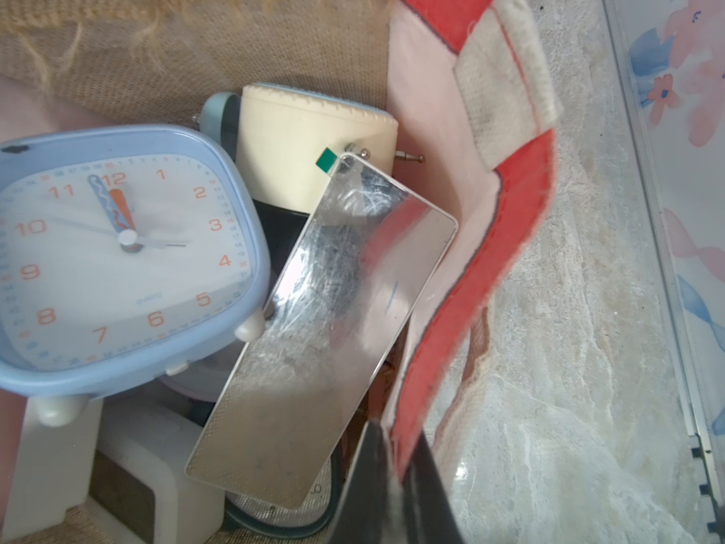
how should u move the fingers to reach the cream clock @ column 305, row 136 (side, height, depth)
(A) left by 5.0 centimetres, down by 5.9 centimetres and forward by 10.4 centimetres
(B) left by 5.0 centimetres, up by 5.9 centimetres and forward by 10.4 centimetres
(C) right by 5.0 centimetres, up by 5.9 centimetres and forward by 10.4 centimetres
(D) right by 5.0 centimetres, down by 5.9 centimetres and forward by 10.4 centimetres
B
Is the light blue square clock @ column 93, row 258 inside 19 centimetres of the manipulator's finger tips?
(A) No
(B) Yes
B
